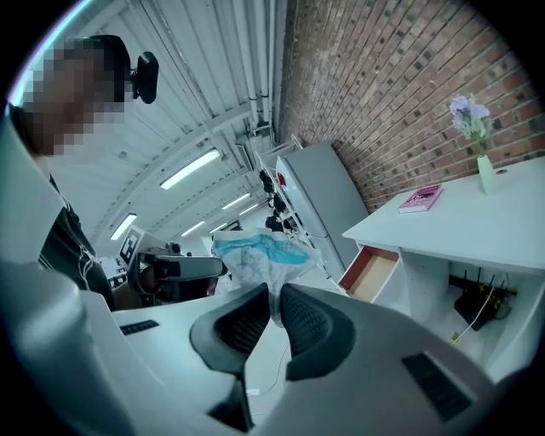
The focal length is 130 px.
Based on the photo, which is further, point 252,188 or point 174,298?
point 252,188

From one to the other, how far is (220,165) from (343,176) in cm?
301.5

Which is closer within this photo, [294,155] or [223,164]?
[294,155]

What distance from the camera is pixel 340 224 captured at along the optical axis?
1157 millimetres

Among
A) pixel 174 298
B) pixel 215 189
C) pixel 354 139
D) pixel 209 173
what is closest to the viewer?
pixel 174 298

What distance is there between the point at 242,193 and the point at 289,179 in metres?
3.564

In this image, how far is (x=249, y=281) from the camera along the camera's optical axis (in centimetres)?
10.7

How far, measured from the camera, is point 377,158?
2.717 feet

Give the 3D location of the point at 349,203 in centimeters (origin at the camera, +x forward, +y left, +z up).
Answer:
(117.2, -76.8, 15.8)

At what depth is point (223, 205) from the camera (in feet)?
14.897

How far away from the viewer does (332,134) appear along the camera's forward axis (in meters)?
1.153

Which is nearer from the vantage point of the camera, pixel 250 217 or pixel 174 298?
pixel 174 298

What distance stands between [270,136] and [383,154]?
223.8 cm

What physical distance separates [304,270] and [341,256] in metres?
1.256

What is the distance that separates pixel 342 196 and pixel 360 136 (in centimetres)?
57.9

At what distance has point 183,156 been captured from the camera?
2.067 m

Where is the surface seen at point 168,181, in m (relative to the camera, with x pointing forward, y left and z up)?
(1.923, 1.949, 0.686)

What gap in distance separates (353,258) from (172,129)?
300.9 centimetres

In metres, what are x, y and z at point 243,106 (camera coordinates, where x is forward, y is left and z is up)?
(1.738, 0.503, 1.912)

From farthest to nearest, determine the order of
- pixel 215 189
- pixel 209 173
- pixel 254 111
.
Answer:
pixel 215 189 → pixel 209 173 → pixel 254 111

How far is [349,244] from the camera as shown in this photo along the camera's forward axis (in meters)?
1.152

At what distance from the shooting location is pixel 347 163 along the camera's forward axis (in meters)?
1.205

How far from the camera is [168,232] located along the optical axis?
4.119m
